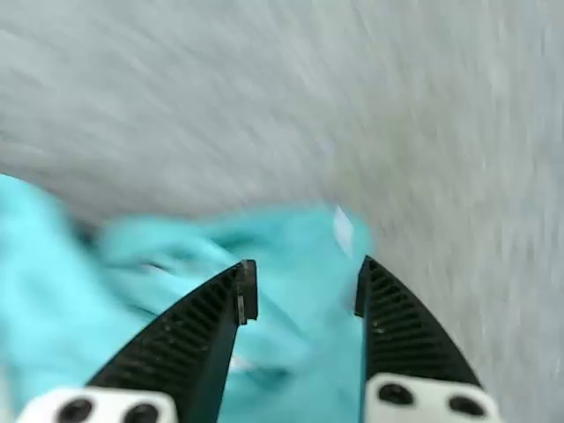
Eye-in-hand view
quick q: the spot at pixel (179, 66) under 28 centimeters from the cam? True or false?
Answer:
true
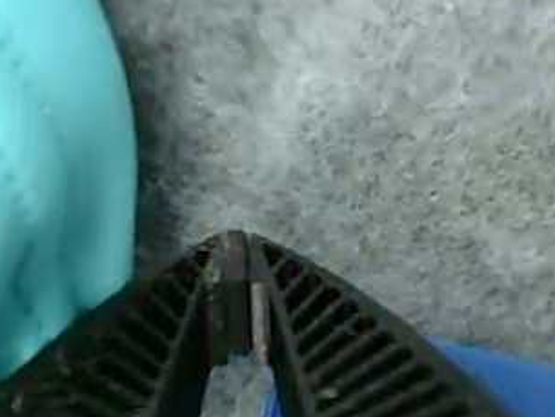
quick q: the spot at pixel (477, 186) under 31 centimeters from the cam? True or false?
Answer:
true
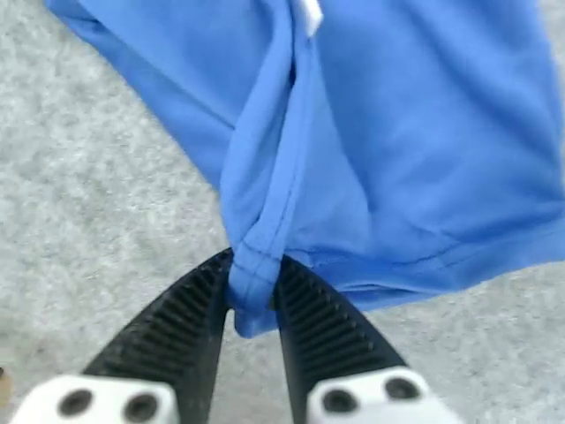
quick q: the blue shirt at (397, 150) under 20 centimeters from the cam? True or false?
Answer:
true
